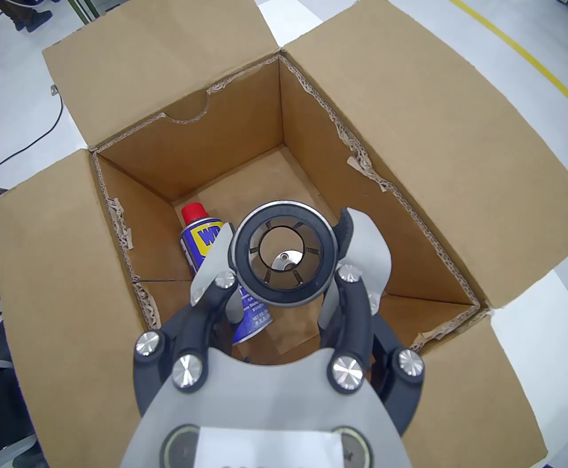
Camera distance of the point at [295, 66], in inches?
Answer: 8.5 in
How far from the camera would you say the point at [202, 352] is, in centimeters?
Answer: 6.4 cm
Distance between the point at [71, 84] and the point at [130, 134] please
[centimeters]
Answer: 8.7 cm
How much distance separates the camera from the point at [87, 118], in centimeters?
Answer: 20.4 cm
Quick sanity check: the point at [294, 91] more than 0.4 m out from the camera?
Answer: nope
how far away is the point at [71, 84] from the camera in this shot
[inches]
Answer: 8.0 in
